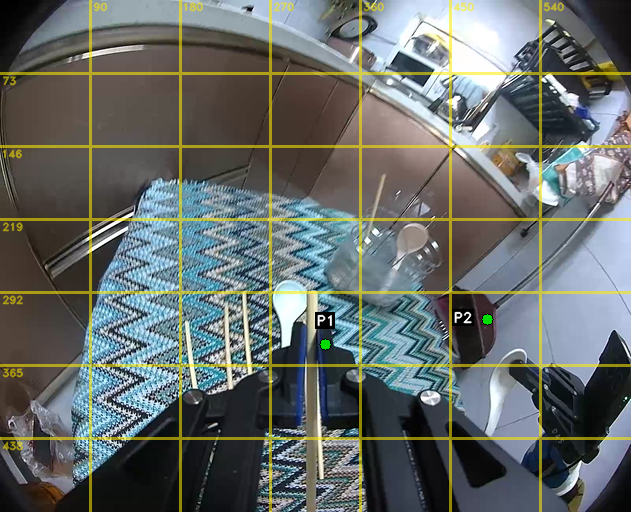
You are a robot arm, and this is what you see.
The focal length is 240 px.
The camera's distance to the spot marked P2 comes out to 674mm.
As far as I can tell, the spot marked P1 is 102mm from the camera.
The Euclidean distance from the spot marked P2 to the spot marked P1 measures 850mm.
